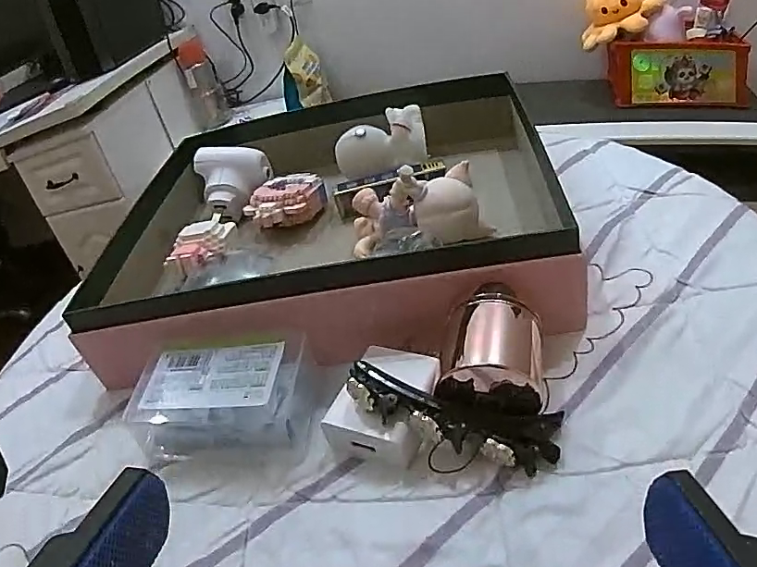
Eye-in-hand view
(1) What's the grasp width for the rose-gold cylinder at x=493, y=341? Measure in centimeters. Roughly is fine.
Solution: 4 centimeters
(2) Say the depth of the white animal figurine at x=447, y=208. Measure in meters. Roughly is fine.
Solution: 0.32 meters
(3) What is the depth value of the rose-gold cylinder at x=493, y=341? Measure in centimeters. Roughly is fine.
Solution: 23 centimeters
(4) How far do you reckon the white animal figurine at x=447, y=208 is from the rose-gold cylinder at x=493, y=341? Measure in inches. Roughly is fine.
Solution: 5 inches
